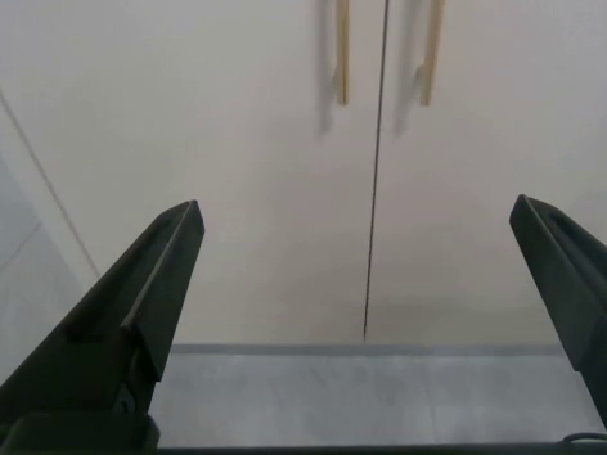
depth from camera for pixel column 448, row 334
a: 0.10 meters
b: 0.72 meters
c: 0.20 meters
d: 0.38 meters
b
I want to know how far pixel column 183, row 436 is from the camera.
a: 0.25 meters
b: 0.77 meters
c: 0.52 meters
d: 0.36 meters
b
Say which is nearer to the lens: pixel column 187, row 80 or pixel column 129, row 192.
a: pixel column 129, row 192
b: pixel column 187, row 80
b
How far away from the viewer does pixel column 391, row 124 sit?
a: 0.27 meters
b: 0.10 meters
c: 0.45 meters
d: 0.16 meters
c
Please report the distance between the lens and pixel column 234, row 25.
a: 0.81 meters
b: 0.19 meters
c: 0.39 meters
c
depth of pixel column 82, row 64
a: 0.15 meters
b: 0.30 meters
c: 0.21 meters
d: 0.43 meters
d
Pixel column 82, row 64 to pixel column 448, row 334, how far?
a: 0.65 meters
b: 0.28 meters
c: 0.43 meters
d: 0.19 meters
a
